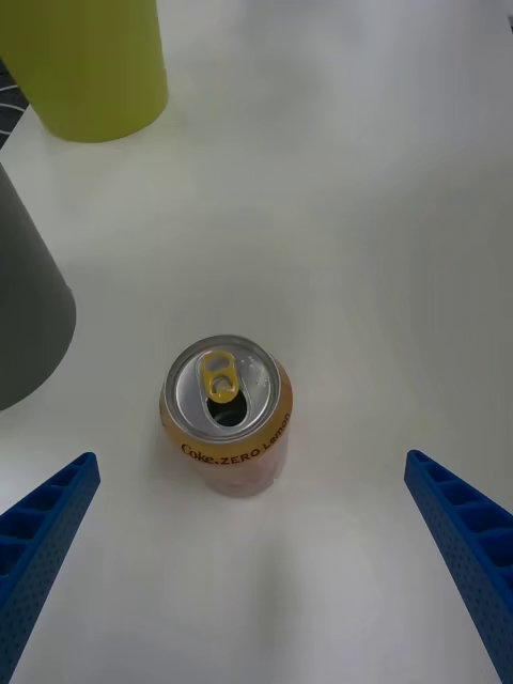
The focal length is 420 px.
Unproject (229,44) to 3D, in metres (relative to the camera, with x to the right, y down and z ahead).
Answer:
(-0.035, -0.415, 0.576)

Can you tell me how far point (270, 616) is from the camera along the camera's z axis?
10.21 inches

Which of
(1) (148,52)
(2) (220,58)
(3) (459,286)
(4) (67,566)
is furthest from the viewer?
(2) (220,58)

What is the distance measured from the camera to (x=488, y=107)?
48.4 centimetres

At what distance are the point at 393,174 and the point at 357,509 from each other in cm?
33.8

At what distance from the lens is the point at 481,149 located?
1.484 feet

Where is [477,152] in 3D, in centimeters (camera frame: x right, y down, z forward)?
(24.1, -20.8, 45.1)

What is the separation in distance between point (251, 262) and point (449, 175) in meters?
0.23

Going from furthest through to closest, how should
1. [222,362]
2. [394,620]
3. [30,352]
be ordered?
[30,352]
[394,620]
[222,362]

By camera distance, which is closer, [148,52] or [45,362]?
[45,362]

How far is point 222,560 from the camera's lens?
275 millimetres

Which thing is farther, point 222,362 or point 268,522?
point 268,522

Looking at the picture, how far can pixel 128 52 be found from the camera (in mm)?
424

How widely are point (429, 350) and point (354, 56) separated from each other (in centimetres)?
43.5

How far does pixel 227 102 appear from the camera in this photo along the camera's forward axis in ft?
1.68

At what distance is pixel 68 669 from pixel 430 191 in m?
0.49

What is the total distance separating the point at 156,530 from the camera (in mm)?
285

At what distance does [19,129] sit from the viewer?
1.657 feet

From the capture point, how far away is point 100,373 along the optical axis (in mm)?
344

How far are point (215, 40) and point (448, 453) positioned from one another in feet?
2.00

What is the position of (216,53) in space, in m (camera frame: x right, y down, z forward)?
(-0.052, -0.395, 0.566)

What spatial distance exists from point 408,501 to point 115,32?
19.22 inches
